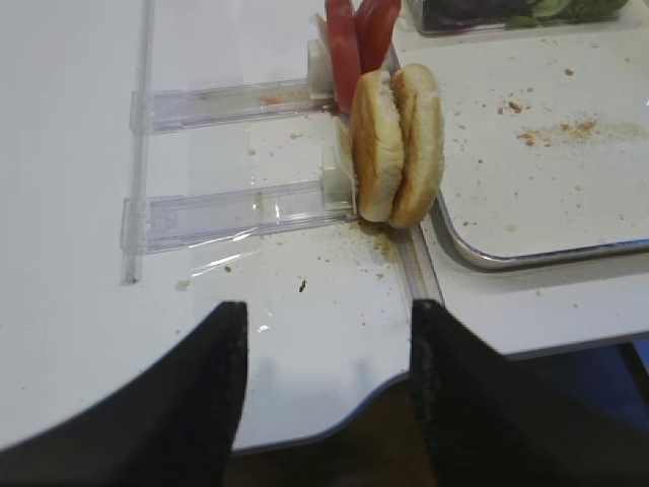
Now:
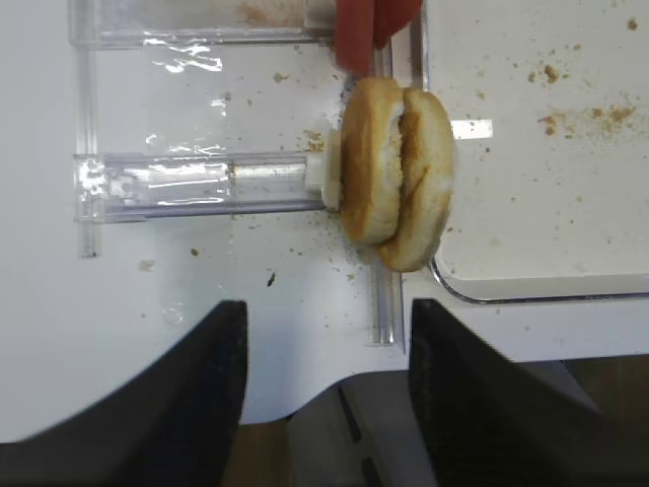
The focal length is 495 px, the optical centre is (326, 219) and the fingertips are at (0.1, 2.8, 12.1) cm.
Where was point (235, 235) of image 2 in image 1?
[265, 251]
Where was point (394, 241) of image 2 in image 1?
[403, 187]
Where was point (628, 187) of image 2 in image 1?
[619, 174]
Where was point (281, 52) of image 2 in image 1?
[294, 121]
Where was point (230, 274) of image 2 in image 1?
[262, 285]
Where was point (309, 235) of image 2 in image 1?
[334, 245]
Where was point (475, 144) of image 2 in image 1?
[468, 159]
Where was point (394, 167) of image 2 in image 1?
[391, 107]
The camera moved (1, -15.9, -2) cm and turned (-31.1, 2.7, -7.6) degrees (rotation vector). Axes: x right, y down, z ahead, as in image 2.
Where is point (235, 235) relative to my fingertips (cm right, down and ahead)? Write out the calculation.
In image 1: (265, 251)
Lens distortion: small
With the camera's turn undone = (265, 251) rotated by (31.1, -2.7, 7.6) degrees = (247, -50)
Shift in y = -50 − 235 = -285 px
Pixels from centre = -50 − 219 = -269 px
Depth = (focal length × move down − pixels from centre × move ahead) ÷ shift = (495 × (-15.9) − (-269) × (-2)) ÷ (-285) = (-7870.5 − 538) ÷ (-285) = -8408.5 ÷ (-285) = 29.5 cm
Right of the camera = (x − centre x) × depth ÷ focal length = (235 − 326) × 29.5 ÷ 495 = -5.4 cm
Down from the camera = (y − centre y) × depth ÷ focal length = (235 − 219) × 29.5 ÷ 495 = 1.0 cm
From the fingertips = (right, down, depth) − fingertips = (-5.4, 1.0, 29.5) − (0.1, 2.8, 12.1) = (-5.5, -1.8, 17.4) cm
Between the fingers? no
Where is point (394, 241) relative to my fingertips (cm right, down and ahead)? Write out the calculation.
In image 1: (403, 187)
Lens distortion: small
With the camera's turn undone = (403, 187) rotated by (31.1, -2.7, 7.6) degrees = (417, -110)
Shift in y = -110 − 241 = -351 px
Pixels from centre = -110 − 219 = -329 px
Depth = (focal length × move down − pixels from centre × move ahead) ÷ shift = (495 × (-15.9) − (-329) × (-2)) ÷ (-351) = (-7870.5 − 658) ÷ (-351) = -8528.5 ÷ (-351) = 24.3 cm
Right of the camera = (x − centre x) × depth ÷ focal length = (394 − 326) × 24.3 ÷ 495 = 3.3 cm
Down from the camera = (y − centre y) × depth ÷ focal length = (241 − 219) × 24.3 ÷ 495 = 1.1 cm
From the fingertips = (right, down, depth) − fingertips = (3.3, 1.1, 24.3) − (0.1, 2.8, 12.1) = (3.2, -1.7, 12.2) cm
Between the fingers? no
